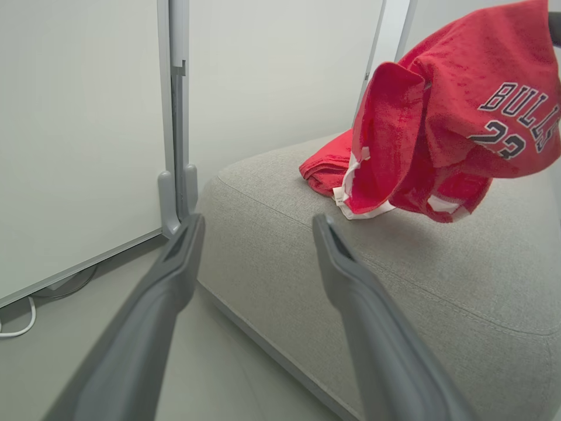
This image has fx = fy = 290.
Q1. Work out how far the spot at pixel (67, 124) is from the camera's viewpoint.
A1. It's 0.490 meters away.

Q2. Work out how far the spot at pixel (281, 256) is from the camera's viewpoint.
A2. It's 0.400 meters away.

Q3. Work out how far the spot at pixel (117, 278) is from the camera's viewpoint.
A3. It's 0.696 meters away.

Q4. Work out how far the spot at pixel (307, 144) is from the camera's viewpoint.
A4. It's 0.650 meters away.

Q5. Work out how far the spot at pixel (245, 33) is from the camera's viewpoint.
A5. It's 0.727 meters away.

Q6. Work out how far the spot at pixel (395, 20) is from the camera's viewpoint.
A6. It's 1.213 meters away.

